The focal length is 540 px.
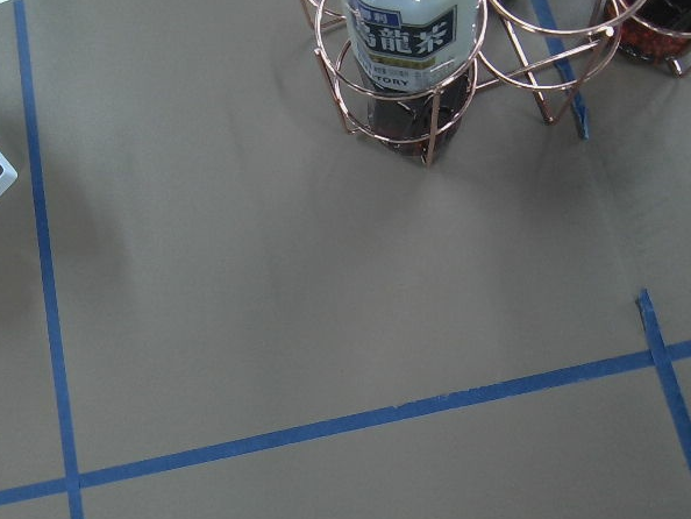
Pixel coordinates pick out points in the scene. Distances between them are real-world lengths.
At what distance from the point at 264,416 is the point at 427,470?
11.3cm

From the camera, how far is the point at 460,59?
26.1 cm

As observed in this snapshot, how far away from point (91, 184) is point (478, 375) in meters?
0.32

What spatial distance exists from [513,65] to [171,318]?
302 millimetres

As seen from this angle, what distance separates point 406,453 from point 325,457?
54 millimetres

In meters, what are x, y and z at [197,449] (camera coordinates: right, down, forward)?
(-0.102, 0.131, 0.370)

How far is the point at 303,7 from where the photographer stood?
0.41m

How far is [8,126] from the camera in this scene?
43.7 centimetres

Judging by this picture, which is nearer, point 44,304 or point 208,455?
point 208,455

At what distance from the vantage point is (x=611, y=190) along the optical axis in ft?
1.17

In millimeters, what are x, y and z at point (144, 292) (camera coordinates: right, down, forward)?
(-147, 24, 395)

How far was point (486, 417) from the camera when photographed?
345 mm

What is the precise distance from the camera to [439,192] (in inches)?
14.73

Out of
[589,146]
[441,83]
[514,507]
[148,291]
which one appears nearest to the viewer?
[441,83]

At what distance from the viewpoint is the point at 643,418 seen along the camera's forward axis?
1.089 feet

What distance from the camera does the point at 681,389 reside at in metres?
0.33

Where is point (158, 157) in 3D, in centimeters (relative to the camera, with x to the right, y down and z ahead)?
(-14.3, -7.8, 41.1)

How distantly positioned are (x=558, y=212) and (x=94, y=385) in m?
0.35

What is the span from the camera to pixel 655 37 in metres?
0.33

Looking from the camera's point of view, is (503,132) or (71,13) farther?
(71,13)

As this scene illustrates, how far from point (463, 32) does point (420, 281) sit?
17.1 centimetres

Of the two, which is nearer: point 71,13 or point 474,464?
point 474,464

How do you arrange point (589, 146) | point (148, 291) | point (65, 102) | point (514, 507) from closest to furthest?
point (514, 507) → point (589, 146) → point (148, 291) → point (65, 102)
